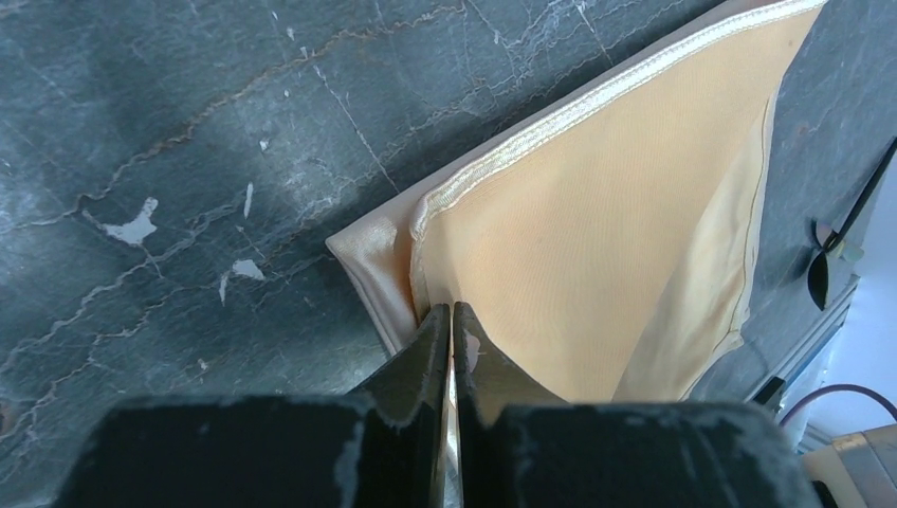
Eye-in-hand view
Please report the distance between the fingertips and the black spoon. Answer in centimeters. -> 39.5
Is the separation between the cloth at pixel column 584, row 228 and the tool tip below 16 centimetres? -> Yes
